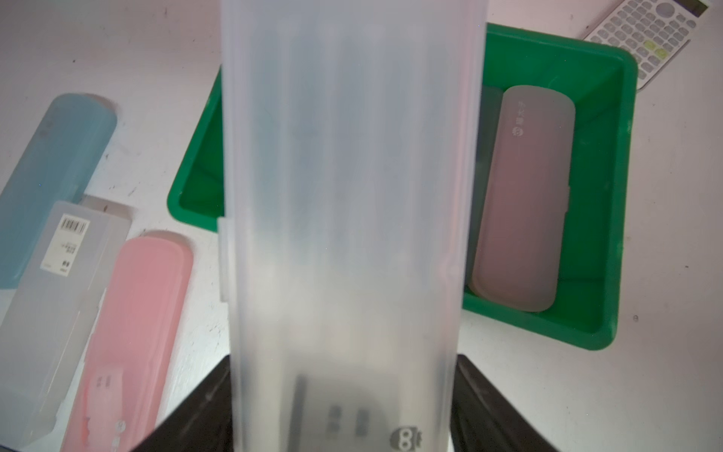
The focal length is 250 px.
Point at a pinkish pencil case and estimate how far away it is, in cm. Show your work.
Pixel: (114, 413)
Opposite edges: (90, 339), (169, 359)
Size in the image = sqrt((169 - 90)^2 + (359 - 339)^2) = 81 px
Physical size ≈ 8.1 cm
Depth = focal length * physical size / size in the image = 250 * 8.1 / 81 = 25.0 cm
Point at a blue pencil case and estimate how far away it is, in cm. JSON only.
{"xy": [71, 159], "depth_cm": 28.9}
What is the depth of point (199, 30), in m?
0.33
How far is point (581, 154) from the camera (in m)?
0.24
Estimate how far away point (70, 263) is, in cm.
25.3
